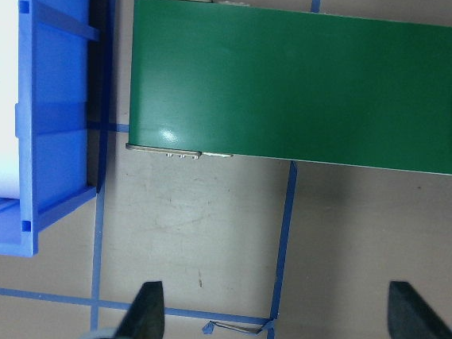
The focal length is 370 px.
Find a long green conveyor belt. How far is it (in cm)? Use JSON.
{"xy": [231, 78], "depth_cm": 38.0}
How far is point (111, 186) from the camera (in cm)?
46.8
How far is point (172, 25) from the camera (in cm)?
37.2
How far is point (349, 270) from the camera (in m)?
0.482
